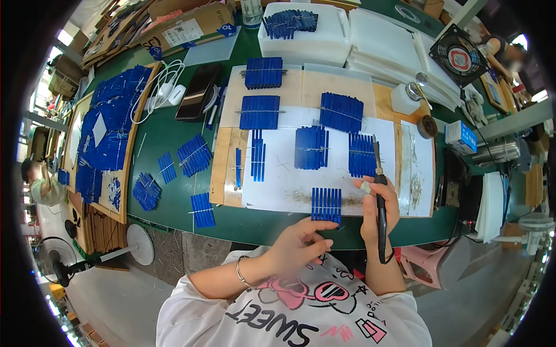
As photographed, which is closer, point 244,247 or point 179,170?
point 179,170

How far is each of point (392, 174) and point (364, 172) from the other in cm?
6.4

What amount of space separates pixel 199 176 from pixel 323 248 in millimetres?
283

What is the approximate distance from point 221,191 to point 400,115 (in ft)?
1.361

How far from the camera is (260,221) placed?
33.6 cm

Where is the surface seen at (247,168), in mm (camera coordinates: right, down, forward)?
(-76, -13, 319)

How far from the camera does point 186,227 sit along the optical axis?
0.338 m

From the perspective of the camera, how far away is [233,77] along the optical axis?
0.334m

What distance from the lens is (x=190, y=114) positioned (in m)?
0.326

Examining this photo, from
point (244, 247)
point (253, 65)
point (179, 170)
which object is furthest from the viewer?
point (244, 247)

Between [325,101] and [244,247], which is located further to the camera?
[244,247]

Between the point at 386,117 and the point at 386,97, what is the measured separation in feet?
0.165

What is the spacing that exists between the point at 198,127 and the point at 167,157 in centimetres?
10.5

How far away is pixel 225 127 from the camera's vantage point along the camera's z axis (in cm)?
32.7

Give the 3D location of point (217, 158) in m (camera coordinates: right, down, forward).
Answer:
(-0.139, -0.033, 0.324)

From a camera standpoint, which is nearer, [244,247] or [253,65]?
[253,65]

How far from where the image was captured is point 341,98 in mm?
321

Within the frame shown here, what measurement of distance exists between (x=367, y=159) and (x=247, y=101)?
25.4cm

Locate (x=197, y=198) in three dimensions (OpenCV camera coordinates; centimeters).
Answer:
(-19.4, 4.8, 34.3)

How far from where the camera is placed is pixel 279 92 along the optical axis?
0.327m

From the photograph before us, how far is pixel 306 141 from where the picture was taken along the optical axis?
319 mm

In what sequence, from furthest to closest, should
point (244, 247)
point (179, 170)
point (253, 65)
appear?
point (244, 247), point (179, 170), point (253, 65)

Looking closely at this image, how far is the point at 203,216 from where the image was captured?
1.112 ft
